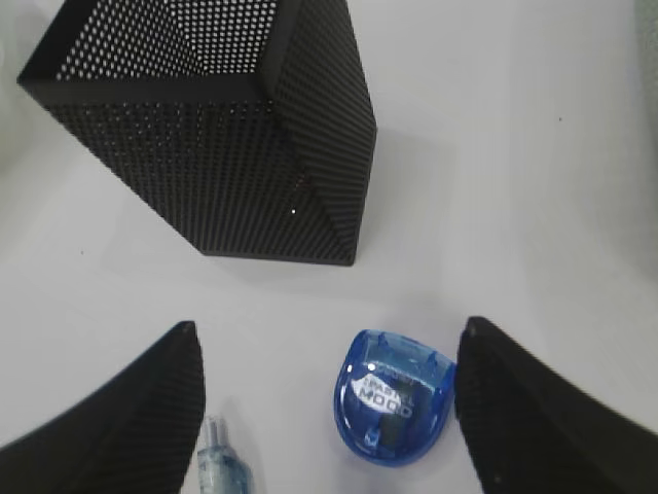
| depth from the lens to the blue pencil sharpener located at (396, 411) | 16.3 cm |
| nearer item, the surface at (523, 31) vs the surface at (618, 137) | the surface at (618, 137) |
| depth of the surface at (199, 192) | 17.3 cm |
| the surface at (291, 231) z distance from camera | 18.7 cm |
